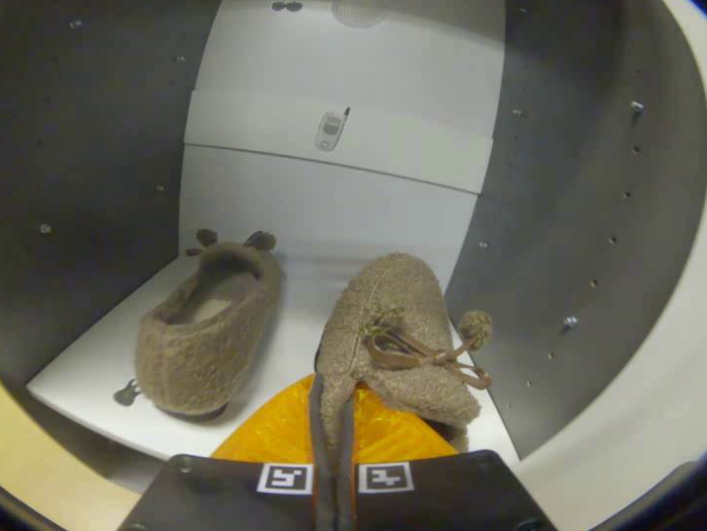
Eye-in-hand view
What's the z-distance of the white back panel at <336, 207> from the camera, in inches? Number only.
13.4
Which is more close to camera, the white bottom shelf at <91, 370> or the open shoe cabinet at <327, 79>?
white bottom shelf
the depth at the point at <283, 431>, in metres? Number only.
0.094
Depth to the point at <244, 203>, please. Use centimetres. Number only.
33.7
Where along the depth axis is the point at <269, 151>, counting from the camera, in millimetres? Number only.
312
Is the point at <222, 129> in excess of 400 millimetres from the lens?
Nope.
